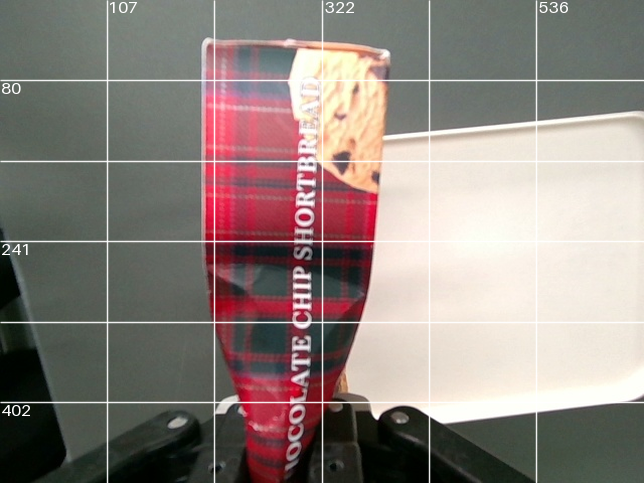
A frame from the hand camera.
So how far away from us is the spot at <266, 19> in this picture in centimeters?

Approximately 29.8 cm.

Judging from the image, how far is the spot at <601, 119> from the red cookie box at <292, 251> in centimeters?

Approximately 35.0 cm.

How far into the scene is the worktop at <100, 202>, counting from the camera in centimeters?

Approximately 32.3 cm.

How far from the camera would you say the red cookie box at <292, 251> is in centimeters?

Approximately 8.2 cm.

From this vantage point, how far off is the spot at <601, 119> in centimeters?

Approximately 31.9 cm.

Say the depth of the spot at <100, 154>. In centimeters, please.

Approximately 31.6 cm.

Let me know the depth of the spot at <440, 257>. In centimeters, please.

Approximately 33.0 cm.

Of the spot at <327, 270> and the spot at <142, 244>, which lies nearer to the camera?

The spot at <327, 270>.

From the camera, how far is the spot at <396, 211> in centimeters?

Approximately 32.2 cm.

